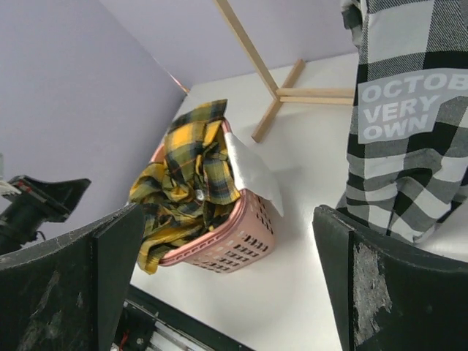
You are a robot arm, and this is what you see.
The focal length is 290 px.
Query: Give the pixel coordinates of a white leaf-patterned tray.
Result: Not in frame
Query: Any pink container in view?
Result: Yes
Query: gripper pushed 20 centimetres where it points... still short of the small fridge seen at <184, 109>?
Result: No small fridge visible
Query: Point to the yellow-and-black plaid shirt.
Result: <186, 167>
